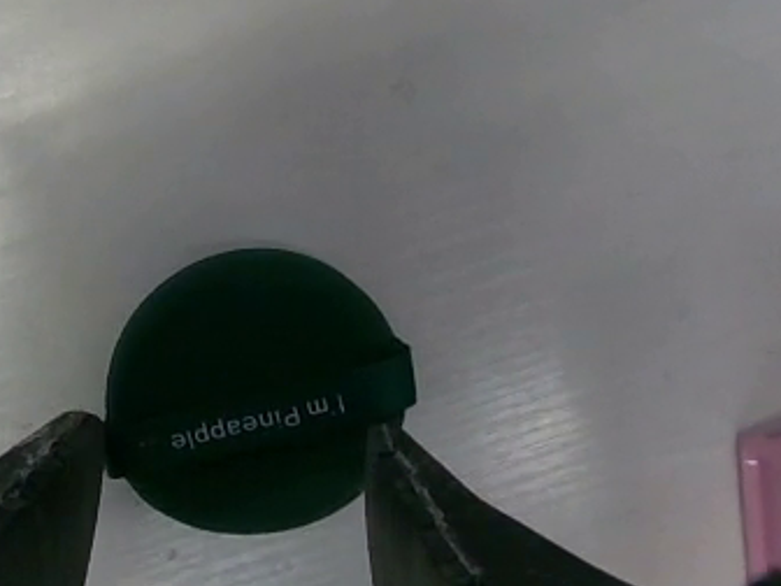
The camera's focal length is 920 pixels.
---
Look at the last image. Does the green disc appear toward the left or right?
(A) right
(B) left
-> B
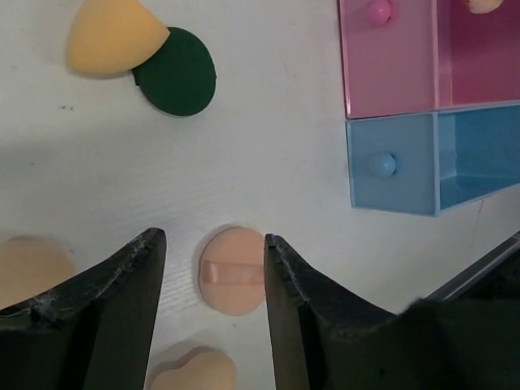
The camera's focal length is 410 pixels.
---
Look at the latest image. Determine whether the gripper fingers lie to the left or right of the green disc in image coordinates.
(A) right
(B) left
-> A
